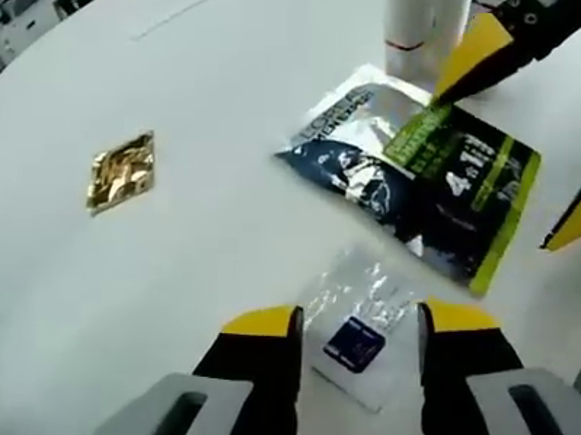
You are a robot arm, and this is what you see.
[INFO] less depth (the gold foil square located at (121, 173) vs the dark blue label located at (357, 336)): The dark blue label
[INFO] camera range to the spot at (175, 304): 16.3 cm
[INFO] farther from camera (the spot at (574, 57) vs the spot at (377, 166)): The spot at (574, 57)
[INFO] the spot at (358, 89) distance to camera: 21.8 cm
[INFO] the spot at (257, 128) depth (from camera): 21.7 cm
